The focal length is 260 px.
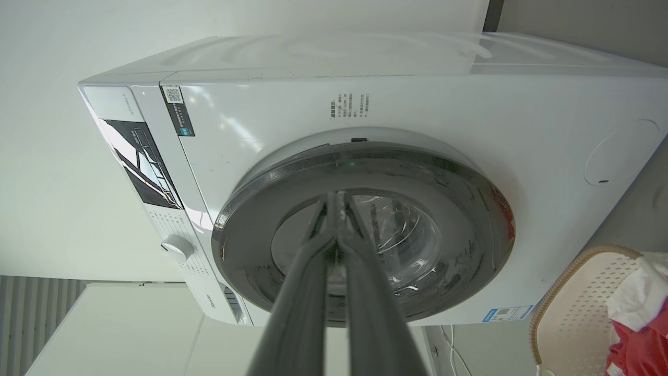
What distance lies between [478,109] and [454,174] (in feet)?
0.31

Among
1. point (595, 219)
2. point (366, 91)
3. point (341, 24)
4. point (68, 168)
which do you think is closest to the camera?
point (366, 91)

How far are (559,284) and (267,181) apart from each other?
1.627ft

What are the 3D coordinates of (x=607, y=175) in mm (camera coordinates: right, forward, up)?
(461, 410, 18)

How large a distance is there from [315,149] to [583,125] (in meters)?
0.39

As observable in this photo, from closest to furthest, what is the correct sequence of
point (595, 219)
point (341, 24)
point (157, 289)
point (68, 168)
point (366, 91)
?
point (366, 91)
point (595, 219)
point (341, 24)
point (68, 168)
point (157, 289)

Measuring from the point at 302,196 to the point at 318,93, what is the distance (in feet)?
0.45

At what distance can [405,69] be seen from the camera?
0.32 m

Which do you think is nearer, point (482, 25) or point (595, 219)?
point (595, 219)

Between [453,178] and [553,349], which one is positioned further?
[553,349]

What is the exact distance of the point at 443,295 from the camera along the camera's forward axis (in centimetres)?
51.2

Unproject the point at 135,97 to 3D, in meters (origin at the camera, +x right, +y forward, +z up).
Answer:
(-0.254, 0.327, 0.114)

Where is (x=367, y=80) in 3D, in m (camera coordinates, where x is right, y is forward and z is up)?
(0.042, 0.311, 0.127)

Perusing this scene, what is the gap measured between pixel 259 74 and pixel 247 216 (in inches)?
7.59

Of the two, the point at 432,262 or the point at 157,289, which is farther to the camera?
the point at 157,289

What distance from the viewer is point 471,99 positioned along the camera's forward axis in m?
0.33

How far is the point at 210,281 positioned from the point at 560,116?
27.93 inches

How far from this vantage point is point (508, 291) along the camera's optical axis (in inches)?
23.63

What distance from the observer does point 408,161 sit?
0.32 meters

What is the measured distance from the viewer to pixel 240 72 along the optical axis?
1.063 feet

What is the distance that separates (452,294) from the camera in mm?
506

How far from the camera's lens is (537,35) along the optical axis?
0.70 m

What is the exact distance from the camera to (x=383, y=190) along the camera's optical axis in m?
0.36
